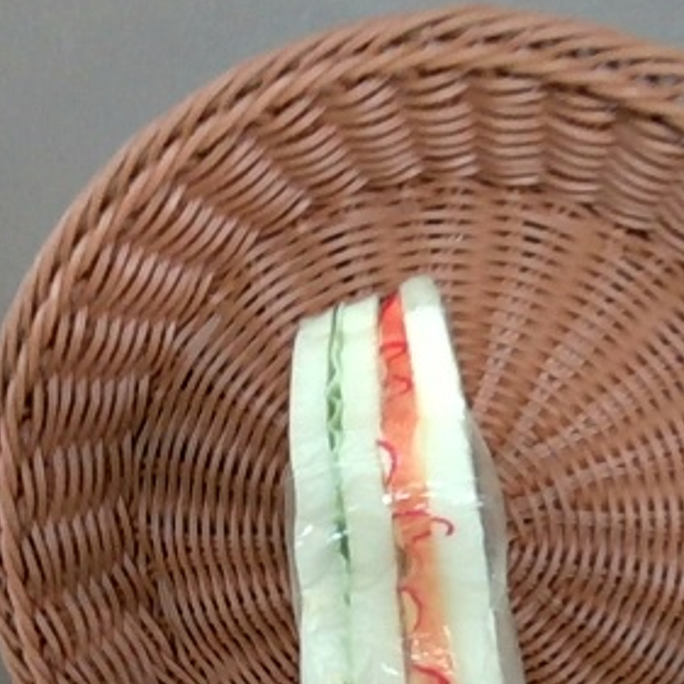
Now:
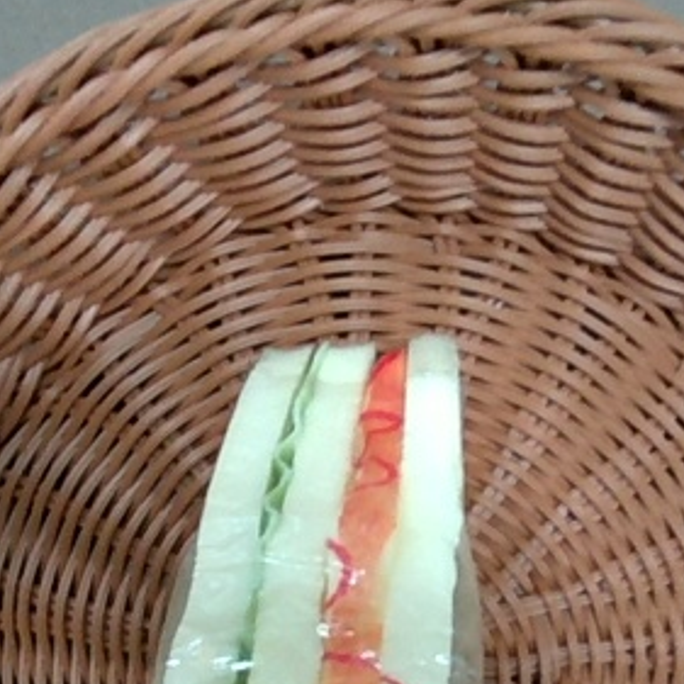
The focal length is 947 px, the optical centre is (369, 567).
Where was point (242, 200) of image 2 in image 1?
[256, 218]
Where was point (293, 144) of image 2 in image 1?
[281, 169]
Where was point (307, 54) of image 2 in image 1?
[275, 114]
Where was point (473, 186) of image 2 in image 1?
[416, 158]
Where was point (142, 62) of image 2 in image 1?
[168, 151]
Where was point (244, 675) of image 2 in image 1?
[344, 539]
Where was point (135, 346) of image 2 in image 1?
[208, 343]
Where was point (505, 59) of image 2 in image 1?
[410, 73]
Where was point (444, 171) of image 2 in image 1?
[394, 154]
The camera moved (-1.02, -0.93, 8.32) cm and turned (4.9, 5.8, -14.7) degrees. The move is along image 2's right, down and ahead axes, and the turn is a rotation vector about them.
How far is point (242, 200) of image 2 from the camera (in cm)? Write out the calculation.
In image 1: (256, 218)
Lens distortion: small
With the camera's turn undone = (256, 218) rotated by (-4.9, -5.8, 14.7) degrees = (244, 274)
Shift in y = 274 - 200 = 74 px
Pixels from centre = 274 - 567 = -293 px
Depth = (focal length * move down - pixels from centre * move ahead) / shift = (947 * (-0.93) - (-293) * 8.32) / 74 = (-880.71 - (-2437.76)) / 74 = 1557.05 / 74 = 21.0 cm
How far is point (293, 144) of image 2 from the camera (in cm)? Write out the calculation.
In image 1: (281, 169)
Lens distortion: small
With the camera's turn undone = (281, 169) rotated by (-4.9, -5.8, 14.7) degrees = (281, 236)
Shift in y = 236 - 144 = 92 px
Pixels from centre = 236 - 567 = -331 px
Depth = (focal length * move down - pixels from centre * move ahead) / shift = (947 * (-0.93) - (-331) * 8.32) / 92 = (-880.71 - (-2753.92)) / 92 = 1873.21 / 92 = 20.4 cm
